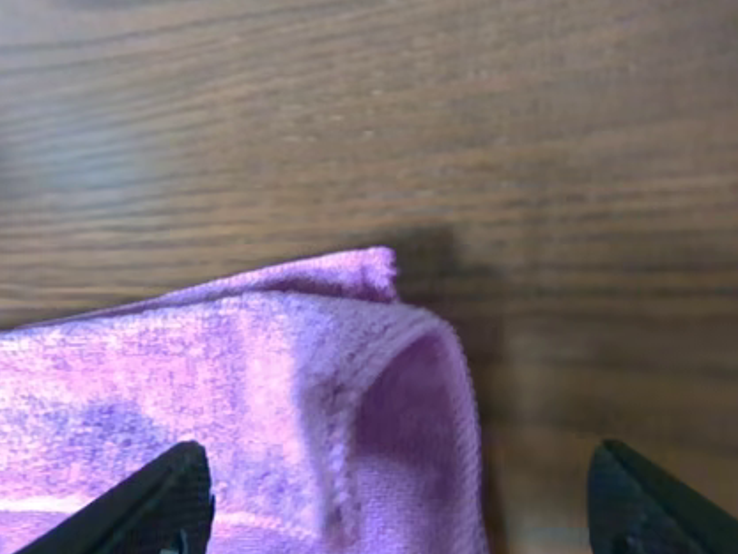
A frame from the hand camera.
[request] Quick one: depth of the spot at pixel (7, 66)?
[reply] About 0.272 meters
[request] Quick one: depth of the spot at pixel (266, 441)?
[reply] About 0.143 meters
[request] Quick one: depth of the spot at pixel (112, 335)?
[reply] About 0.169 meters
